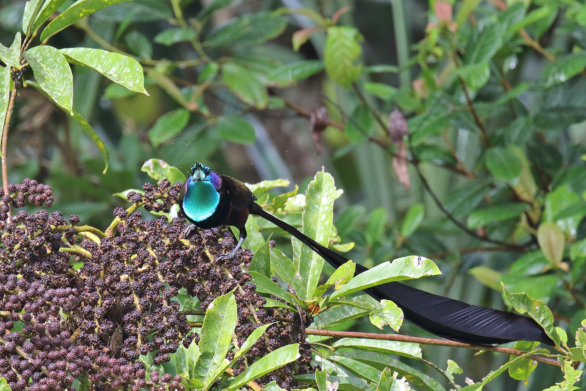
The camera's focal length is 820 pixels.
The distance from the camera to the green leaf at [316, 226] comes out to 113 cm.
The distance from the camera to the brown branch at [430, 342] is 102 cm.
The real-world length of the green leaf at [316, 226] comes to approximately 17 cm.
